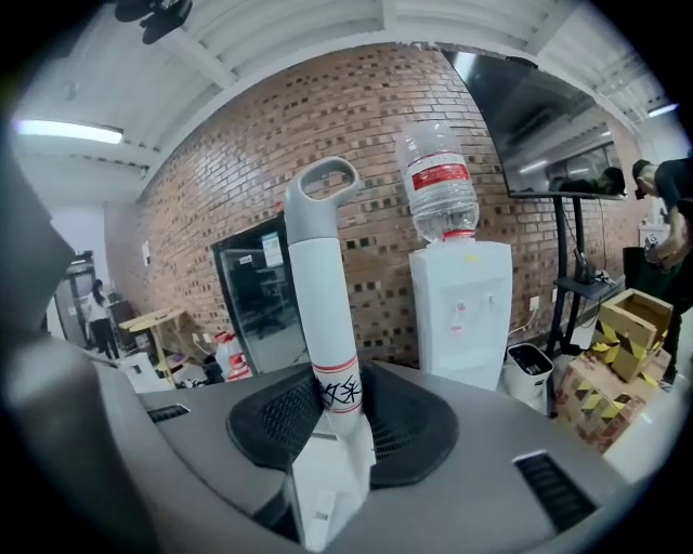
Input: What depth would a depth sensor at the camera report for the surface at 497,280?
[A] 399.8 centimeters
[B] 89.4 centimeters
[C] 189.1 centimeters
[D] 42.3 centimeters
Output: [D]
Input: i need the depth for the surface at 409,329
[A] 185.2 centimeters
[B] 24.6 centimeters
[C] 48.3 centimeters
[D] 94.5 centimeters
Output: [D]
Input: Camera distance of the surface at 354,330?
[A] 61.7 centimeters
[B] 274.4 centimeters
[C] 101.4 centimeters
[D] 166.8 centimeters
Output: [C]
Input: What's the distance from my viewpoint to the surface at 258,237?
[A] 26.3 centimeters
[B] 12.9 centimeters
[C] 53.7 centimeters
Output: [C]
Input: Camera-wise, the surface at 445,170 or the surface at 208,310, which is closer?
[A] the surface at 445,170
[B] the surface at 208,310
Output: [A]
Input: The surface at 354,330 is how far from the surface at 409,329?
[A] 18.9 centimeters
[B] 34.4 centimeters
Output: [B]
Input: How far from the camera would you say the surface at 284,269 is?
[A] 25.3 centimeters
[B] 53.7 centimeters
[C] 5.6 centimeters
[D] 11.9 centimeters
Output: [B]
Input: The surface at 445,170 from the surface at 258,237, distance?
[A] 15.9 centimeters
[B] 67.6 centimeters
[C] 32.8 centimeters
Output: [B]
